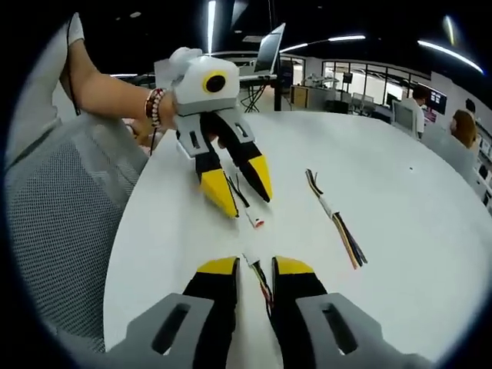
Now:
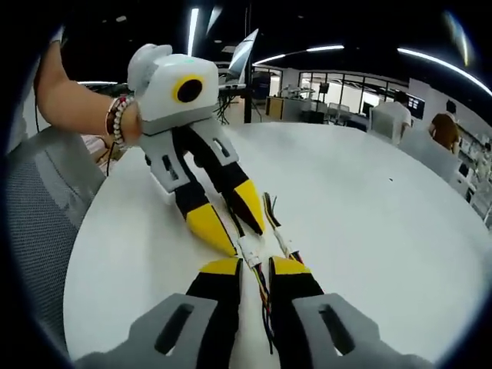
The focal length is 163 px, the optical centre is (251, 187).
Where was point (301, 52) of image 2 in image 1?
[323, 41]
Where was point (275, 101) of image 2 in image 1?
[299, 90]
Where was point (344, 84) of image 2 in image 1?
[367, 74]
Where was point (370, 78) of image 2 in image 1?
[392, 69]
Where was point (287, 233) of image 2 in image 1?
[326, 200]
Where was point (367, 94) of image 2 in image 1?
[390, 86]
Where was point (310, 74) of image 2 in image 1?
[333, 64]
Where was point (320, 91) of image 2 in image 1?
[344, 81]
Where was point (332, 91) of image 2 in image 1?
[356, 81]
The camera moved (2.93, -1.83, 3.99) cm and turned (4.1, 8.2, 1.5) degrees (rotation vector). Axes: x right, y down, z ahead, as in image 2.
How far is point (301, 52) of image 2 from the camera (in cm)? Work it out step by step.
In image 1: (323, 41)
Lens distortion: too large to triangulate
Depth ≈ 378.5 cm
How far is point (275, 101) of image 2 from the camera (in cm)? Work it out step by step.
In image 1: (299, 90)
Lens distortion: too large to triangulate
Depth ≈ 456.9 cm
